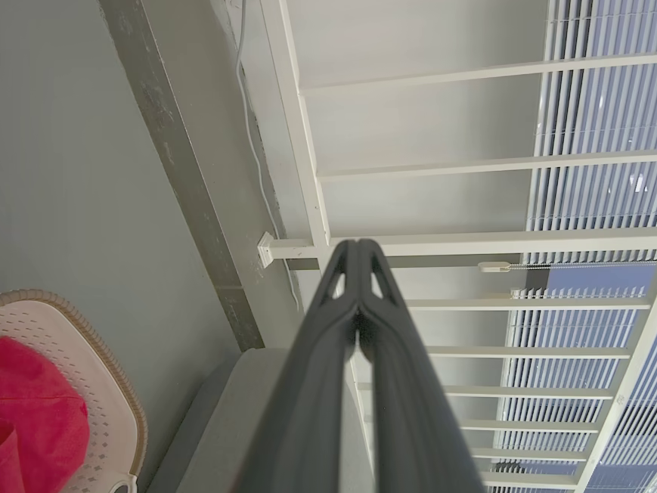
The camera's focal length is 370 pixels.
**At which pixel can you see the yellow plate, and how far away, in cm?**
No yellow plate in view

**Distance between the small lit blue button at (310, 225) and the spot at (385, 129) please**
Not in this picture

**Find the basket. Give the pixel, then the depth in cm.**
(110, 393), 45cm

**Find out if the spot at (499, 230) is farther than 240cm from the camera
Yes or no?**
No

